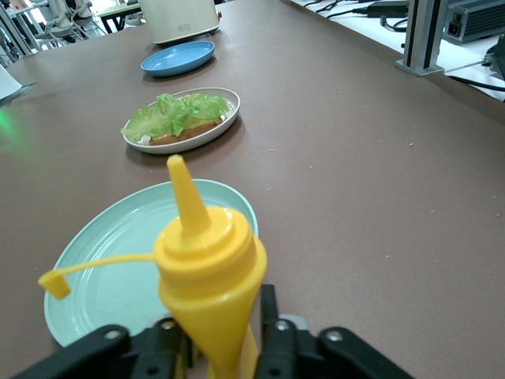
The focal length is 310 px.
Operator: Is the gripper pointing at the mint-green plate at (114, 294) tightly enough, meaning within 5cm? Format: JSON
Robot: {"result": false}
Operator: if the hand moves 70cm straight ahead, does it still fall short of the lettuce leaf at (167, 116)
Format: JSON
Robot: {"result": false}
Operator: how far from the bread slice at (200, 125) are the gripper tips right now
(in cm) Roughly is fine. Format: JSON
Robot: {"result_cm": 35}
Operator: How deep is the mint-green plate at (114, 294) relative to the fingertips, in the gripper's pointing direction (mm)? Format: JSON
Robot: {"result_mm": 110}
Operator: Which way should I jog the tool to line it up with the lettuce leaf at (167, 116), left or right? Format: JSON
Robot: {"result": "left"}
